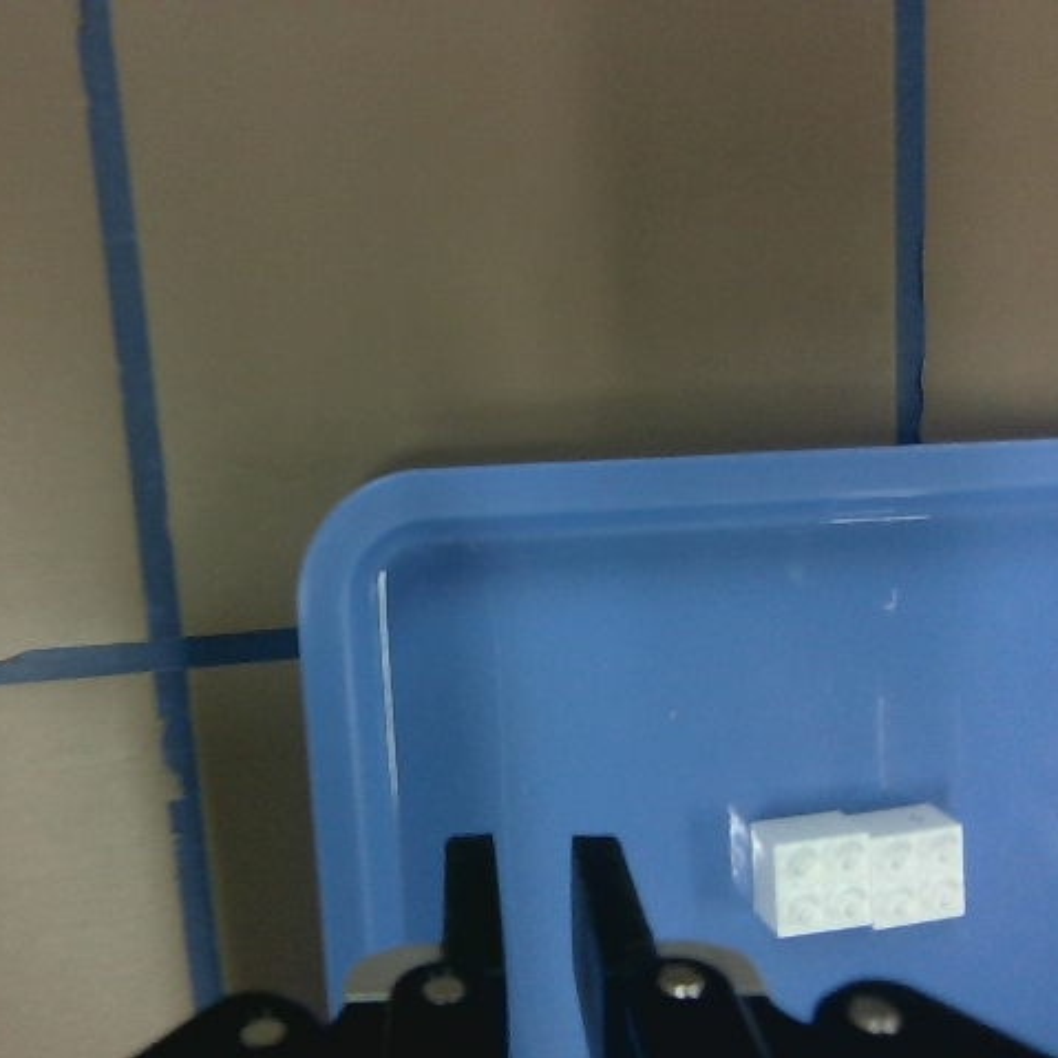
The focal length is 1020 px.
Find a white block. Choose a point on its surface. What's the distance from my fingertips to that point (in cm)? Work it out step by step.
Where the fingertips would meet: at (533, 901), depth ≈ 16.0 cm
White block: at (809, 860), depth ≈ 32.2 cm
Forward = object depth - fingertip depth = 32.2 - 16.0 = 16.2 cm
Right of the fingertips ≈ 9.9 cm
Down from the fingertips ≈ 4.5 cm
Total distance = sqrt(forward^2 + right^2 + down^2) = sqrt(16.2^2 + 9.9^2 + 4.5^2) = 19.5 cm
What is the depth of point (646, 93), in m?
0.308
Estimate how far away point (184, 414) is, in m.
0.303
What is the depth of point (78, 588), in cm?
30.5
